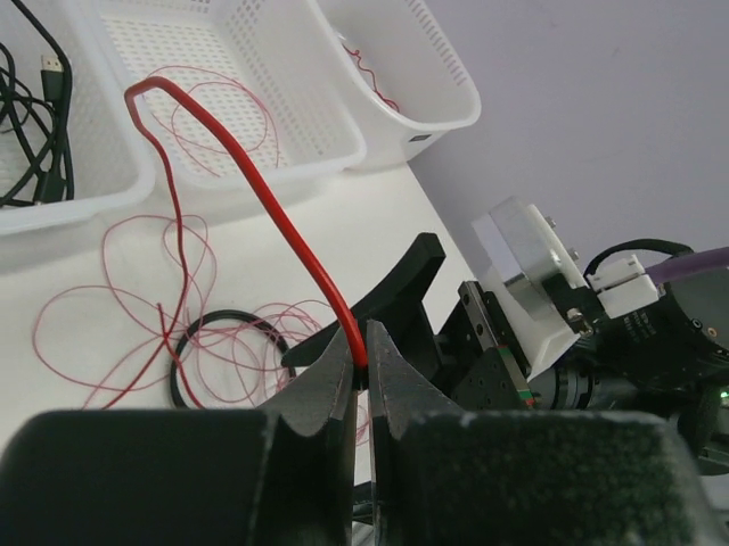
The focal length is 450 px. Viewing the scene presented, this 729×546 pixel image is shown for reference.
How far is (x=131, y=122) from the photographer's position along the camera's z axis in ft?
1.266

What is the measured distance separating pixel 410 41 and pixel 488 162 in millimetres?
248

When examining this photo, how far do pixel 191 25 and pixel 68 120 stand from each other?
284 mm

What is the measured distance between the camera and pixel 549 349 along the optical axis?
19.6 cm

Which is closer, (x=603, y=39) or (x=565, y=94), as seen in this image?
(x=603, y=39)

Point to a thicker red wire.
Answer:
(255, 188)

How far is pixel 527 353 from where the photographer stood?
207 millimetres

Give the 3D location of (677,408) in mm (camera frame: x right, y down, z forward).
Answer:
(176, 73, 251)

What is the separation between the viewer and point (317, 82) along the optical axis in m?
0.569

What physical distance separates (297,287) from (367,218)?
0.180 meters

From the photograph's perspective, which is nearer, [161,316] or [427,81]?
[161,316]

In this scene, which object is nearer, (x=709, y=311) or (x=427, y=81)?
(x=709, y=311)

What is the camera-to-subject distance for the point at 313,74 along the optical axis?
1.868 feet

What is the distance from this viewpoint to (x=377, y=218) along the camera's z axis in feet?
2.224

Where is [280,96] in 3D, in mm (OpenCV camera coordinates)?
(-118, -253, 610)

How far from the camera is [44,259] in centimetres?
39.4

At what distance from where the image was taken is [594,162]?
2.151 feet

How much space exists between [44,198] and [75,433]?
422mm
